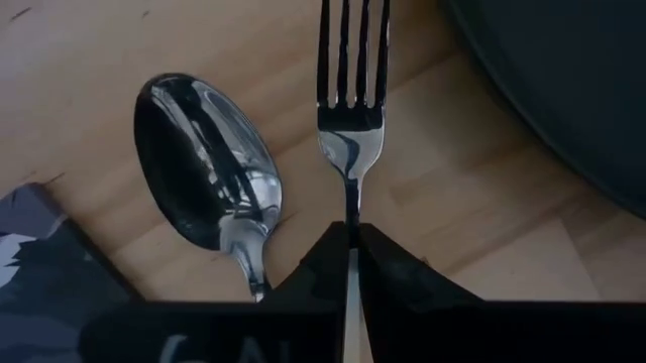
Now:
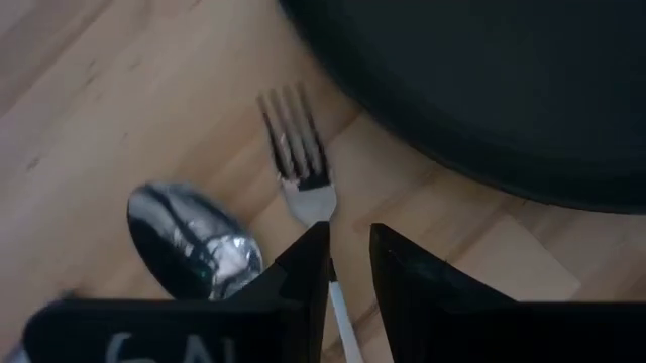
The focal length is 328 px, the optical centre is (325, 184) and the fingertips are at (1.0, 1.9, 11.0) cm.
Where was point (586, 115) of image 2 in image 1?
out of view
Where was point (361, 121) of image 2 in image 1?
[447, 68]
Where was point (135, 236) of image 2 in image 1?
[139, 137]
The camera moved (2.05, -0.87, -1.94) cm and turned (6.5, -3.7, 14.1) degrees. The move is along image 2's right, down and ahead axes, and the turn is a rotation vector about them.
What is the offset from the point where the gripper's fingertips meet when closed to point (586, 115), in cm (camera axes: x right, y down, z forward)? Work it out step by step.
Match in image 1: out of view, so can't triangulate
Depth by eye ≈ 12.1 cm
Right of the camera ≈ 9.8 cm
Down from the camera ≈ -2.6 cm
Offset = (right, down, depth) − fingertips = (9.8, -2.6, 12.1) − (1.0, 1.9, 11.0) = (8.8, -4.5, 1.1) cm
Would closing now pinch that exact spot? no
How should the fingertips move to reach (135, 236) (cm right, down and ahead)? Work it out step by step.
Match in image 1: (139, 137)
Lens distortion: small
Corrected for the turn = (139, 137) rotated by (-6.5, 3.7, -14.1) degrees = (165, 217)
Disparity in x = 165 − 135 = 30 px
Pixels from centre = 165 − 325 = -160 px
Depth = (focal length × move right − pixels from centre × move ahead) ÷ disparity = (328 × 2.05 − (-160) × (-1.94)) ÷ 30 = (672.4 − 310.4) ÷ 30 = 362 ÷ 30 = 12.1 cm
Right of the camera = (x − centre x) × depth ÷ focal length = (135 − 325) × 12.1 ÷ 328 = -7.0 cm
Down from the camera = (y − centre y) × depth ÷ focal length = (236 − 184) × 12.1 ÷ 328 = 1.9 cm
Offset = (right, down, depth) − fingertips = (-7.0, 1.9, 12.1) − (1.0, 1.9, 11.0) = (-8.0, 0.0, 1.1) cm
Would closing now pinch that exact spot? no
